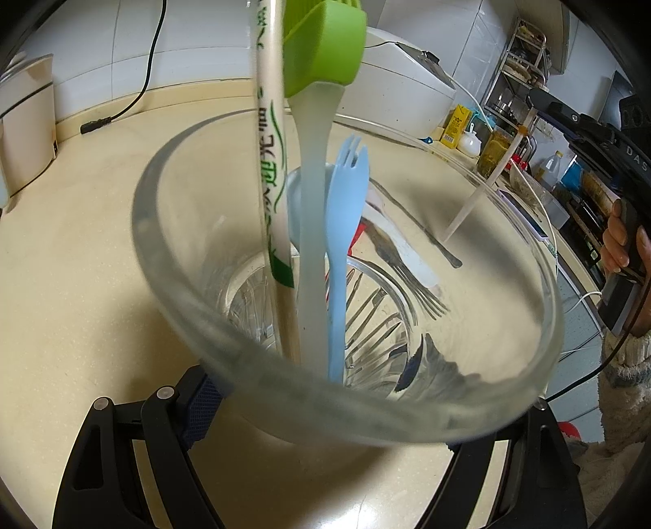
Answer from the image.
1. What distance is there between the surface at (197,83) and the surface at (295,303)?
21.6 inches.
2. The surface at (138,286) is how far from the camera?
5.1 inches.
3. Tell me the distance from the viewpoint to the surface at (134,165).
8.1 inches.
